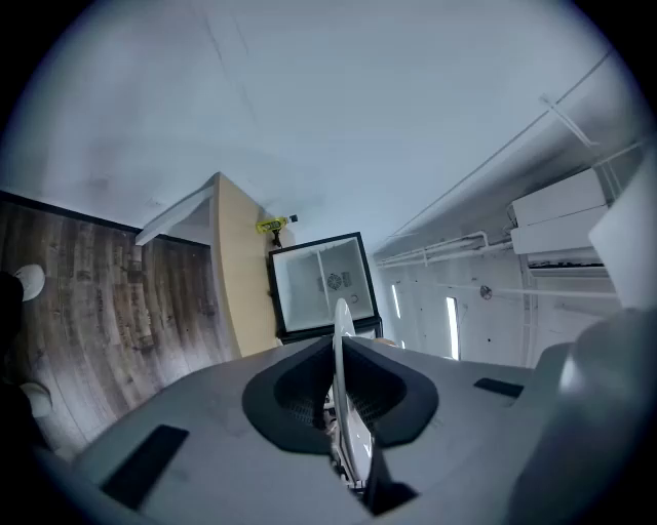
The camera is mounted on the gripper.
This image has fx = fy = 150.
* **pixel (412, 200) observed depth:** 43 inches
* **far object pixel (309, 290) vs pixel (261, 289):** Pixel (309, 290)
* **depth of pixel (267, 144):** 16 inches
